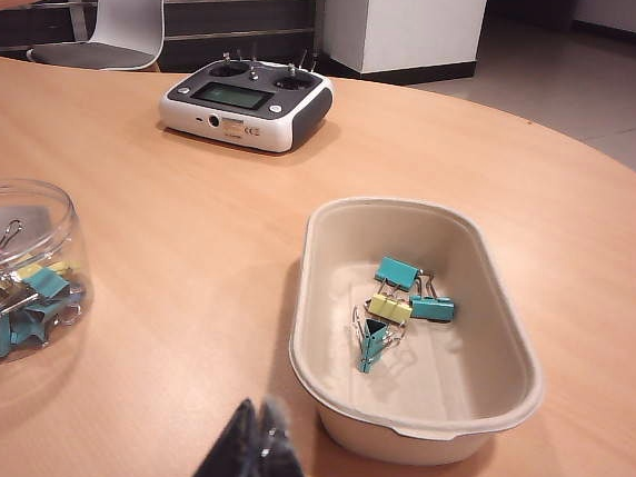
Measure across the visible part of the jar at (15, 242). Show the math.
True size ≈ 11.5 cm
Edge pixels: (15, 179), (15, 358)
Size in the image = 358 - 179 = 179 px
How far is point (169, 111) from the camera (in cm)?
56.6
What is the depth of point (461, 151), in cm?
56.5
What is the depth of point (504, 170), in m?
0.53
